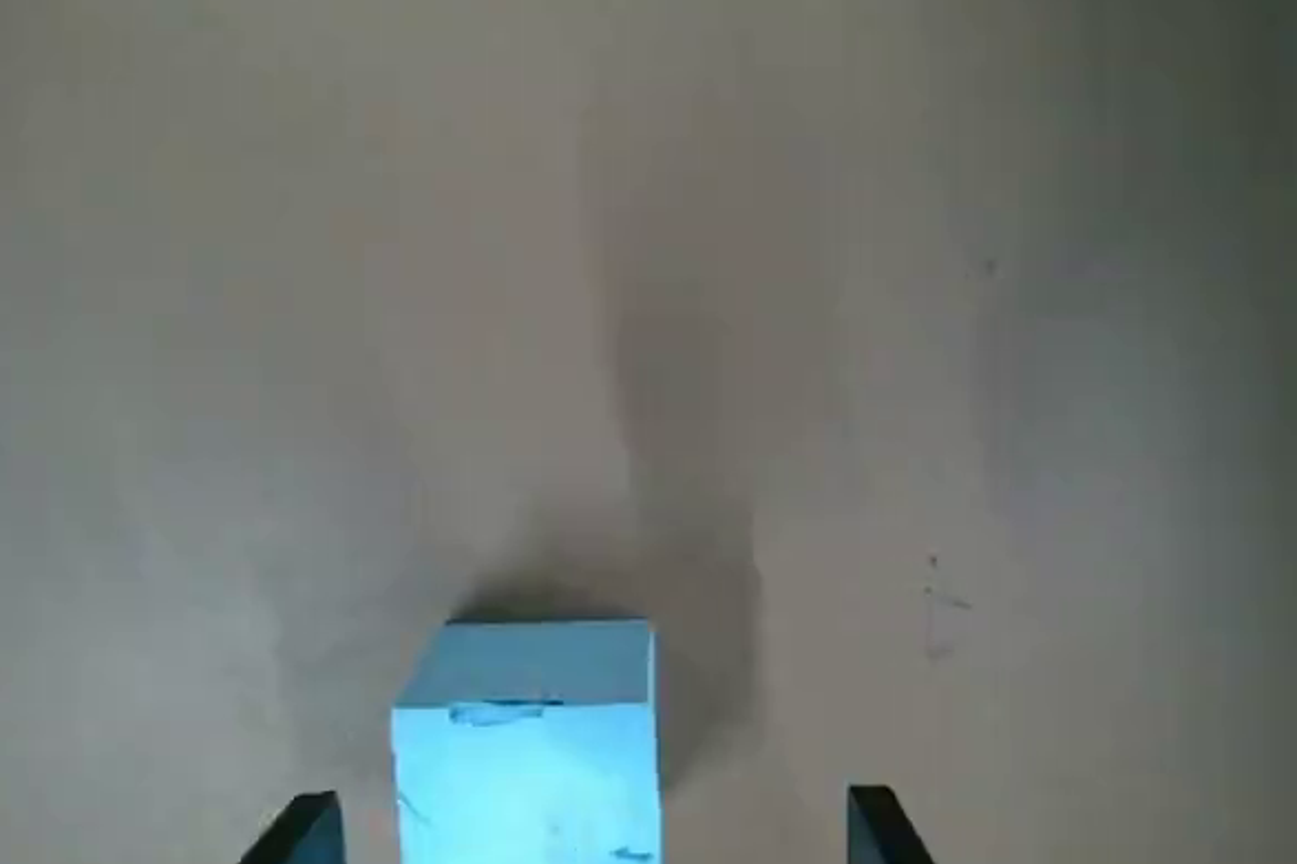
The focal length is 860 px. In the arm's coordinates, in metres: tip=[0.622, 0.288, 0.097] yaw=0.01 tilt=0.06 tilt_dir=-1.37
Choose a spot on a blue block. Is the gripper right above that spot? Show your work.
Blue block: at (531, 778)
Spot straight below the gripper: (607, 748)
Gap right in the picture ≈ -0.016 m
Gap up in the picture ≈ -0.007 m
Picture right, in the arm's axes = (cos(yaw), sin(yaw)) = (cos(0.01), sin(0.01)) = (1.000, 0.010)
Picture up, in the arm's axes = (-sin(yaw), cos(yaw)) = (-0.010, 1.000)
Move = gap right × picture right + gap up × picture up = -0.016 × (1.000, 0.010) + (-0.007) × (-0.010, 1.000) = (-0.016, -0.007) m
New position = tip + move = (0.622, 0.288) + (-0.016, -0.007) = (0.606, 0.281) m
Distance to move = √((-0.016)² + (-0.007)²) = 0.017 m
Lined up (within 0.02 m)? 0.017 < 0.02, so yes
